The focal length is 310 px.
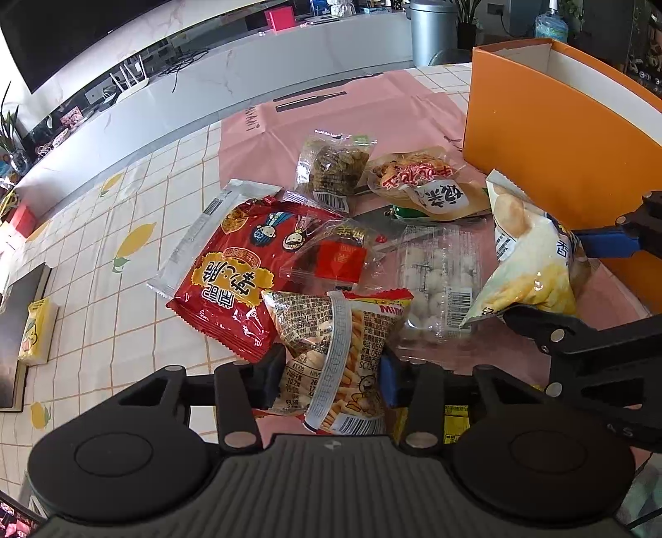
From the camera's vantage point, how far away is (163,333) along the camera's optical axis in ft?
0.700

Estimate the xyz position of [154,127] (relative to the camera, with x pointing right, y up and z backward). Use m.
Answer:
(-0.919, 0.779, -1.273)

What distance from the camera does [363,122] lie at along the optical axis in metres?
0.316

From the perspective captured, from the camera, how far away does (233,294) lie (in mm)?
193

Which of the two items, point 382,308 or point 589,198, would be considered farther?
point 589,198

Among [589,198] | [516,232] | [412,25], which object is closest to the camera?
[516,232]

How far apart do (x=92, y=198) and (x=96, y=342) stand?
0.924 ft

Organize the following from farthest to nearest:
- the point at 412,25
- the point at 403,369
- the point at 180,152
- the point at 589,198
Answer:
the point at 412,25
the point at 180,152
the point at 589,198
the point at 403,369

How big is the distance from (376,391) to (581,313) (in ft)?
0.537

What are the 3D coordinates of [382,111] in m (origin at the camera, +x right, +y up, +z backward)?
(0.059, 0.195, -0.322)

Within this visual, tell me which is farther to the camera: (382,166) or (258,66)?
(258,66)

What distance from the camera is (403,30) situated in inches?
49.04

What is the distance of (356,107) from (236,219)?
21.6cm

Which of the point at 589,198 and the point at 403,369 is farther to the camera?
the point at 589,198

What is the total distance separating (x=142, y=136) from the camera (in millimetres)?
1277

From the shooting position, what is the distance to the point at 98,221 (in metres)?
0.318

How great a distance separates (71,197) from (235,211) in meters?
1.798

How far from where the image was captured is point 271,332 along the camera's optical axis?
0.182 meters

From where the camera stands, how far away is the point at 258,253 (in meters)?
0.207

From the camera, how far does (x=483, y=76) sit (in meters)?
0.184

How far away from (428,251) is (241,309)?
127mm

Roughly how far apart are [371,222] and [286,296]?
11.5 centimetres

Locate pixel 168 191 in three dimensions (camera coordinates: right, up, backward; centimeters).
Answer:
(-19.0, 10.0, -31.3)
